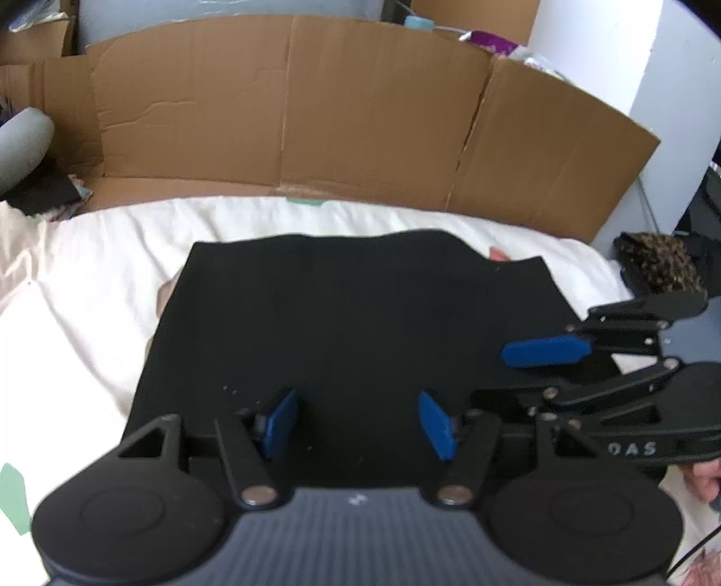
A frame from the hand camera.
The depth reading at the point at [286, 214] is 31.1 centimetres.
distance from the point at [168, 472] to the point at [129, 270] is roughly 24.2 centimetres
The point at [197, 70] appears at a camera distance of 27.4 centimetres.
